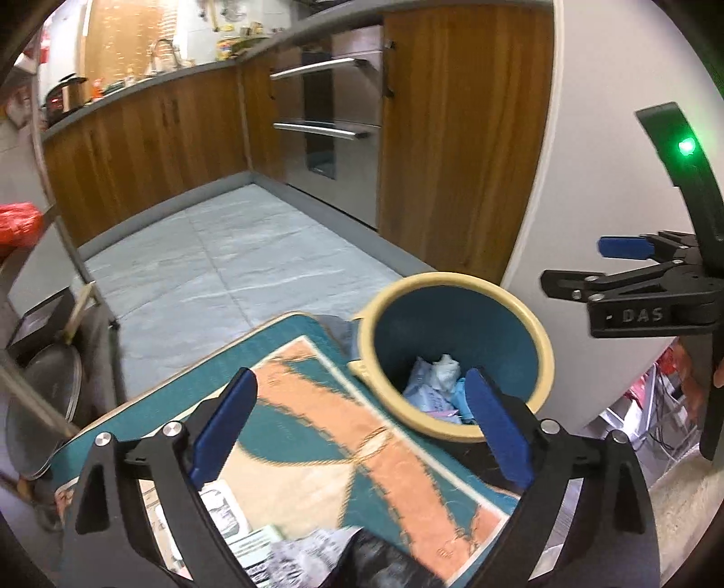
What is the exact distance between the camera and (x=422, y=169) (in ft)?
1.902

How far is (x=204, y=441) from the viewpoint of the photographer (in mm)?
64

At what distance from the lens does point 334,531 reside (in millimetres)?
163

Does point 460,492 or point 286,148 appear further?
point 286,148

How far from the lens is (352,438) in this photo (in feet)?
0.858

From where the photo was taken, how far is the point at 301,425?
27.2cm

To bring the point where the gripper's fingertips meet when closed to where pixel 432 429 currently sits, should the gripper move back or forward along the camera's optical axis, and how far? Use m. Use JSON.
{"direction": "forward", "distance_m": 0.108}

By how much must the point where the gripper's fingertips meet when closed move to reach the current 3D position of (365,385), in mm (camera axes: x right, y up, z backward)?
(8, -65, -174)

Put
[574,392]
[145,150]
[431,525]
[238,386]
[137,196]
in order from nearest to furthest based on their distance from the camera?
[238,386], [431,525], [574,392], [145,150], [137,196]

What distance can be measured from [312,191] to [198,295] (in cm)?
56.6

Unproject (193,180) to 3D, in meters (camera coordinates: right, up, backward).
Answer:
(-0.900, 0.636, -1.232)

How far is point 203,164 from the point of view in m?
1.224

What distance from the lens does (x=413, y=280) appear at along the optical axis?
1.325ft

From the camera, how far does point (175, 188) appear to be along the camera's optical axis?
1.180 m

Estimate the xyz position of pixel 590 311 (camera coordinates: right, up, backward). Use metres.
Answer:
(0.104, -0.006, -0.093)

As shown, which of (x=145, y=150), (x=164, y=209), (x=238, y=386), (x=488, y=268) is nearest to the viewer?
(x=238, y=386)

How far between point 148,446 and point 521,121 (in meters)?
0.569

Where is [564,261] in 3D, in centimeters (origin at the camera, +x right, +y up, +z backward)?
(29.6, 5.1, -31.9)

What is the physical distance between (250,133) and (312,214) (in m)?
0.668

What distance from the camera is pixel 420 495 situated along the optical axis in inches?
8.37

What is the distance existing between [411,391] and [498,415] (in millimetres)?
418

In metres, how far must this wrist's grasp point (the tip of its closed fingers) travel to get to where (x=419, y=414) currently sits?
0.156

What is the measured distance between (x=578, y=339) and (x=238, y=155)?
167.5 centimetres

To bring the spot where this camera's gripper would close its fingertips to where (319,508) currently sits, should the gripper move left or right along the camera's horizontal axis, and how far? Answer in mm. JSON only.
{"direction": "left", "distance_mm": 37}

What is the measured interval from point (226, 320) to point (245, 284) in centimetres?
15.2

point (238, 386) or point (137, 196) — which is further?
point (137, 196)

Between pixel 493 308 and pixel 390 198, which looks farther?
pixel 390 198
